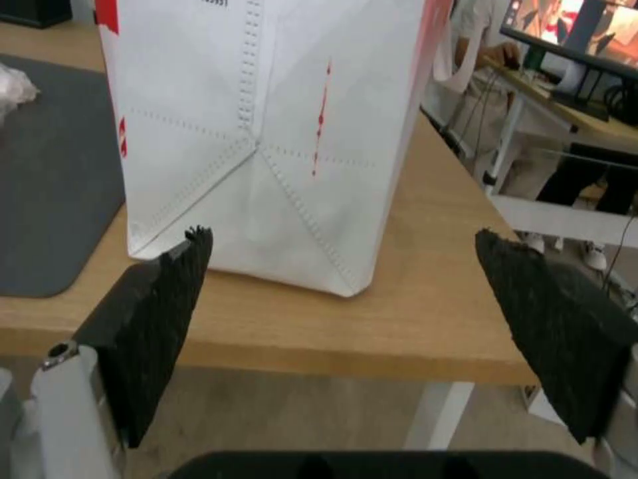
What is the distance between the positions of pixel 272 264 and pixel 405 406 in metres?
0.964

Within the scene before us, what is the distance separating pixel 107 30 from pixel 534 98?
1277 mm

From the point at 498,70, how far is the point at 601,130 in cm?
45.5

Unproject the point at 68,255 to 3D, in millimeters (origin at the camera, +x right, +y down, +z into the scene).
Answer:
(-209, 10, 269)

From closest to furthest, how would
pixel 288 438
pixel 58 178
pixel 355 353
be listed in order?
pixel 355 353, pixel 58 178, pixel 288 438

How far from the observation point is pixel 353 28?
0.198m

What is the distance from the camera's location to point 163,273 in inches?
3.73

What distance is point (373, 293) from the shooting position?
11.78 inches

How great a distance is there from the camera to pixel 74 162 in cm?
35.7

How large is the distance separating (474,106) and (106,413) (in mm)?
1911

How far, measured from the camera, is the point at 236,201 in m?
0.242

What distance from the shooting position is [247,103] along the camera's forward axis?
0.217 metres

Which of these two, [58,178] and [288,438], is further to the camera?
[288,438]

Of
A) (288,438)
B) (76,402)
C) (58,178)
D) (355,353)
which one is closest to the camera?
(76,402)

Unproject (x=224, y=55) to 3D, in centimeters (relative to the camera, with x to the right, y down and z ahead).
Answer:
(-6.1, -8.9, 21.0)

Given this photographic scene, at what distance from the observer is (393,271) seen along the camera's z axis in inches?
12.81

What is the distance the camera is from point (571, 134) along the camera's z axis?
1.032 metres

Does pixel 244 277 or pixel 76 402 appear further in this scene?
pixel 244 277

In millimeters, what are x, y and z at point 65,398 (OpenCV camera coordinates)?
(-50, 23, 64)

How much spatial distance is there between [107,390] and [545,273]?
4.60 inches

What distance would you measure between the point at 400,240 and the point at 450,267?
2.22 inches

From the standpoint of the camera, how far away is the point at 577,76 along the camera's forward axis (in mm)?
1075

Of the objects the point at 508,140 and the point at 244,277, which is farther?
the point at 508,140
